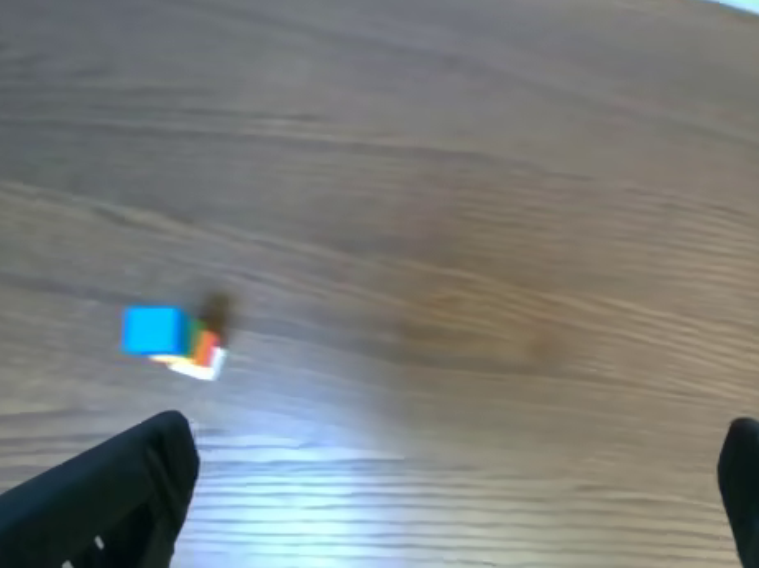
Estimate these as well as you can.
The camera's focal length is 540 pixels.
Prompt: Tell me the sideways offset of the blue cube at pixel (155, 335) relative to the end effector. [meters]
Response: Left: 0.175m.

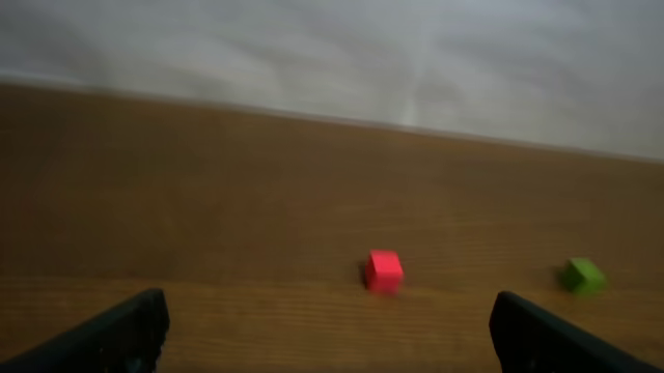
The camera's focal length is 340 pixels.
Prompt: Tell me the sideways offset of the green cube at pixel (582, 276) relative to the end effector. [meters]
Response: Right: 0.259m.

